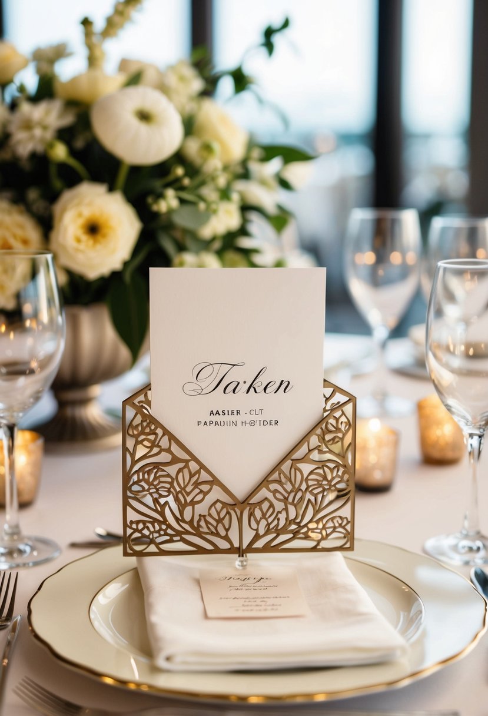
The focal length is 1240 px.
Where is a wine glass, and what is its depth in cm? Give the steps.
Pixel: (382, 285)
Opposite edges: (381, 414), (382, 209)
Size in pixels = √((382 - 381)² + (414 - 209)²) = 205 px
Actual size ≈ 22.4 cm
Depth = focal length · actual size / size in pixels = 1240 · 22.4 / 205 = 135.5 cm
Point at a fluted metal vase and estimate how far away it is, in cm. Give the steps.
Pixel: (85, 382)
Opposite edges: (76, 450), (97, 304)
Size in pixels = √((97 - 76)² + (450 - 304)²) = 148 px
Actual size ≈ 14.3 cm
Depth = focal length · actual size / size in pixels = 1240 · 14.3 / 148 = 119.8 cm
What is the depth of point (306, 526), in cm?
81.4
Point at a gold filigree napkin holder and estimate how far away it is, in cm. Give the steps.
Pixel: (215, 510)
Opposite edges: (122, 497), (352, 486)
Size in pixels = √((352 - 122)² + (497 - 486)²) = 230 px
Actual size ≈ 15.0 cm
Depth = focal length · actual size / size in pixels = 1240 · 15.0 / 230 = 80.9 cm
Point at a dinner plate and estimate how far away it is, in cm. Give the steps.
Pixel: (129, 647)
Opposite edges: (32, 629), (483, 626)
Size in pixels = √((483 - 32)² + (629 - 626)²) = 451 px
Actual size ≈ 27.2 cm
Depth = focal length · actual size / size in pixels = 1240 · 27.2 / 451 = 74.8 cm
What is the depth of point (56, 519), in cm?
100.8
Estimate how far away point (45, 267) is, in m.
0.94
